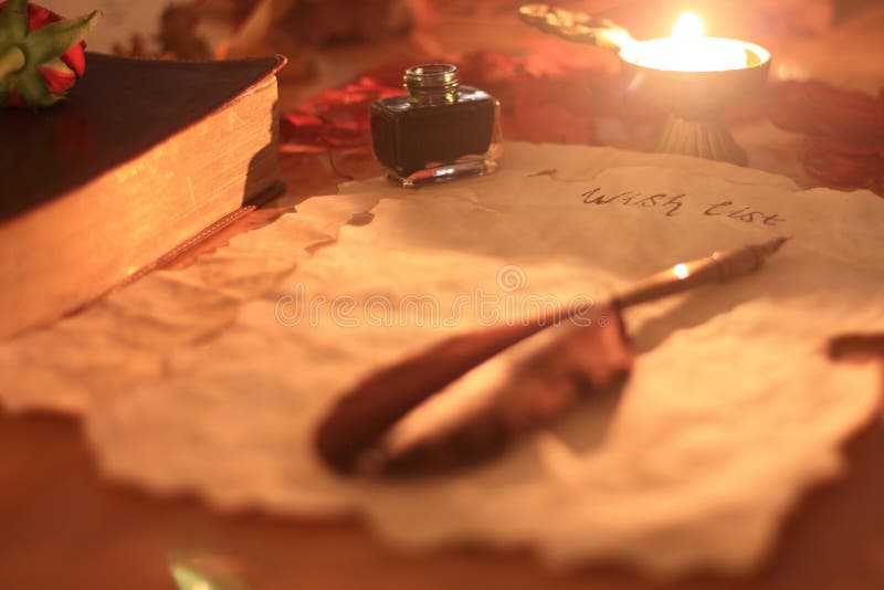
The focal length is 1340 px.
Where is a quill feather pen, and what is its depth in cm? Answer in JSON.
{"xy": [517, 393], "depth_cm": 36.0}
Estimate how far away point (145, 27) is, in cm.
63.7
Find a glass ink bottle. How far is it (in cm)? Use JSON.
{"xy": [435, 128], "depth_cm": 49.7}
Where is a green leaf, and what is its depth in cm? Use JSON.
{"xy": [59, 37], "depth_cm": 46.4}
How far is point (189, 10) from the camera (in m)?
0.63
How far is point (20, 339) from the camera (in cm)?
39.7
